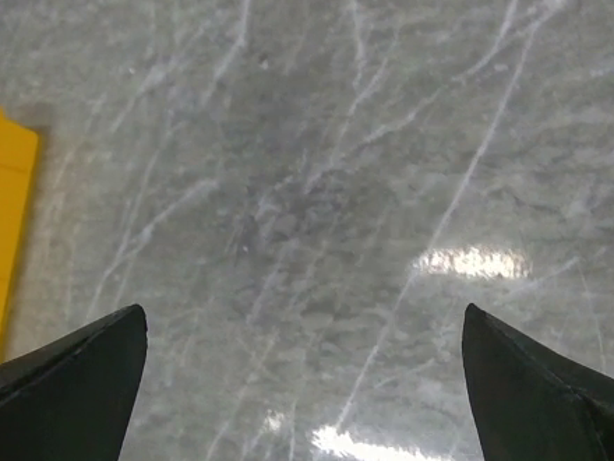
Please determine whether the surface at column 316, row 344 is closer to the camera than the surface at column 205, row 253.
yep
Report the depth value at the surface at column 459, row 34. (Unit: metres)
0.378
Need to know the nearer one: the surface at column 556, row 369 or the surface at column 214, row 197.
surface at column 556, row 369
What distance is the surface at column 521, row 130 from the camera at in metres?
0.342
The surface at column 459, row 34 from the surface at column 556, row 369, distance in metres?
0.329
